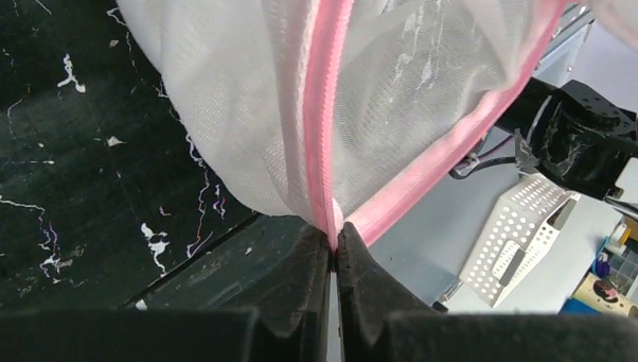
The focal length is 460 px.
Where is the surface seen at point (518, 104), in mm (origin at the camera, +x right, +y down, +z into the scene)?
(199, -76, 444)

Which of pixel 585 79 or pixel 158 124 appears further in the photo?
pixel 585 79

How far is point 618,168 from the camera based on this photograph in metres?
0.388

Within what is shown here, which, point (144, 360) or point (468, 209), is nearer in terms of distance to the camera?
point (144, 360)

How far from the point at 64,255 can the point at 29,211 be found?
0.031 metres

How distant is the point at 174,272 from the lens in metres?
0.273

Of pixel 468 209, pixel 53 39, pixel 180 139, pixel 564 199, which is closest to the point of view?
pixel 53 39

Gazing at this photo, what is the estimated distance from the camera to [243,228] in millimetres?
300

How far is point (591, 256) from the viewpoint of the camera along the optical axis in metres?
2.848

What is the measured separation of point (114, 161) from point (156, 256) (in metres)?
0.069

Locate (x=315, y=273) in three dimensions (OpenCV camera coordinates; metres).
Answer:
(-0.001, 0.019, 0.095)

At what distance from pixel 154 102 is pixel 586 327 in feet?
0.651

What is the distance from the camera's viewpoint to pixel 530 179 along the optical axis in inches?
32.34

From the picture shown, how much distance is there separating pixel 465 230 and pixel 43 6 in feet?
2.213

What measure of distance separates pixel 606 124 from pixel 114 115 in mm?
393

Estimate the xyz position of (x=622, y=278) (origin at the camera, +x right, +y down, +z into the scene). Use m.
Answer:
(1.979, 0.636, 2.890)

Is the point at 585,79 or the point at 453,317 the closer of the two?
the point at 453,317

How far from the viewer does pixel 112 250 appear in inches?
9.02

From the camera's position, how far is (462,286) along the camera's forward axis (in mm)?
872

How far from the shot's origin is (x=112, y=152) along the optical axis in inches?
7.91

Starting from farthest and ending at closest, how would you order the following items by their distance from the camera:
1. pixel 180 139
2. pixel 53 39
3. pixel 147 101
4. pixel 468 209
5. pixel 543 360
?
pixel 468 209, pixel 180 139, pixel 147 101, pixel 53 39, pixel 543 360

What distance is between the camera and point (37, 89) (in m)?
0.166

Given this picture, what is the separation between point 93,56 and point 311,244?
0.119 m
